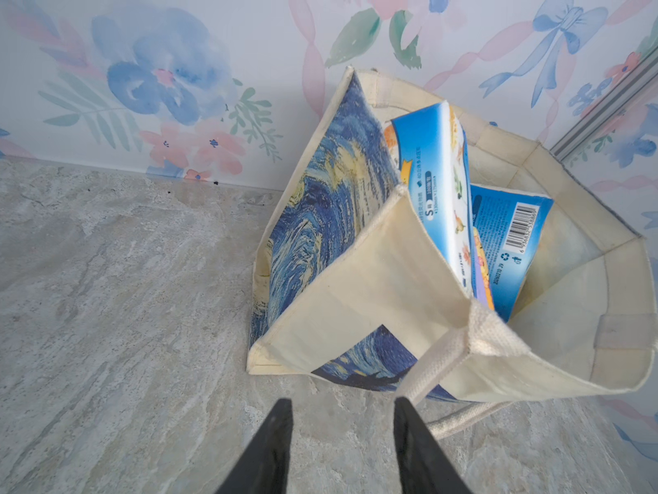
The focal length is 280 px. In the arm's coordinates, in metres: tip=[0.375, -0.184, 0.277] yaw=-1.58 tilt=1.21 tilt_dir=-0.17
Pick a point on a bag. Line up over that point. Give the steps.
Bag: pixel (362, 302)
Spot straight below the gripper: (244, 472)
Offset right in the image ≈ 0.032 m
Offset up in the image ≈ 0.071 m
Image right, in the arm's axes = (cos(yaw), sin(yaw)) = (cos(-1.58), sin(-1.58)) = (-0.009, -1.000)
Image up, in the arm's axes = (-sin(yaw), cos(yaw)) = (1.000, -0.009)
Move = offset right * image right + offset up * image up = 0.032 * (-0.009, -1.000) + 0.071 * (1.000, -0.009) = (0.071, -0.033) m
Goal = tip + move = (0.375, -0.184) + (0.071, -0.033) = (0.446, -0.217) m
Length of the move = sqrt(0.071^2 + (-0.033)^2) = 0.078 m
Lined up before the move (within 0.02 m)? 0.078 >= 0.02, so no
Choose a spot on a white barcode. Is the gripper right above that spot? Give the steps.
White barcode: pixel (518, 235)
Spot straight below the gripper: (244, 472)
Offset right in the image ≈ 0.208 m
Offset up in the image ≈ 0.174 m
Image right, in the arm's axes = (cos(yaw), sin(yaw)) = (cos(-1.58), sin(-1.58)) = (-0.009, -1.000)
Image up, in the arm's axes = (-sin(yaw), cos(yaw)) = (1.000, -0.009)
Move = offset right * image right + offset up * image up = 0.208 * (-0.009, -1.000) + 0.174 * (1.000, -0.009) = (0.172, -0.210) m
Goal = tip + move = (0.375, -0.184) + (0.172, -0.210) = (0.547, -0.394) m
Length of the move = sqrt(0.172^2 + (-0.210)^2) = 0.271 m
Lined up (within 0.02 m)? 0.271 >= 0.02, so no
